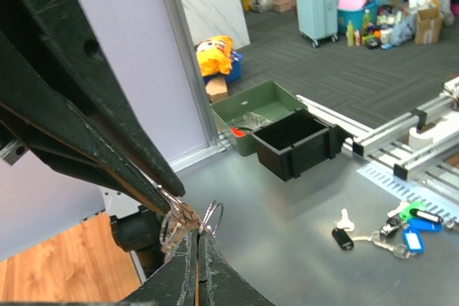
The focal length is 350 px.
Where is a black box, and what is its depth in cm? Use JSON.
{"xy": [296, 153], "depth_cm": 68.5}
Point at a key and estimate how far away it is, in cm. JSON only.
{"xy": [453, 225], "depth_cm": 54.0}
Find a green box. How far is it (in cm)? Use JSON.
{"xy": [266, 101], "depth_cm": 96.7}
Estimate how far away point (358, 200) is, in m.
0.634
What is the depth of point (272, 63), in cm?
336.8
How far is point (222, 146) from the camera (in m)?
0.893
